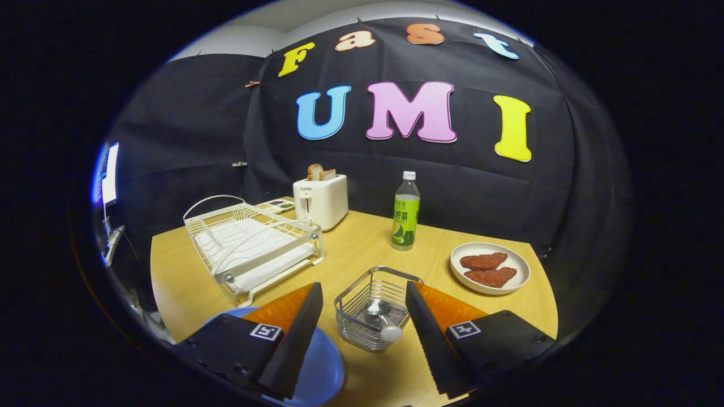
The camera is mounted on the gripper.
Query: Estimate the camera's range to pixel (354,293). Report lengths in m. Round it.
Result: approximately 0.28 meters
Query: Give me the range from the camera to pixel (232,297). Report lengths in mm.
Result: approximately 235 millimeters
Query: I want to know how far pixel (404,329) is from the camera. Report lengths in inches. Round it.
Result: approximately 8 inches
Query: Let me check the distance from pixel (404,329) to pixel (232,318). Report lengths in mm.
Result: approximately 237 millimeters
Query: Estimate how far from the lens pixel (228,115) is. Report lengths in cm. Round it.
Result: approximately 75 centimeters
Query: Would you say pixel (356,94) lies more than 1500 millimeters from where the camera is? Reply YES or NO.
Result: NO
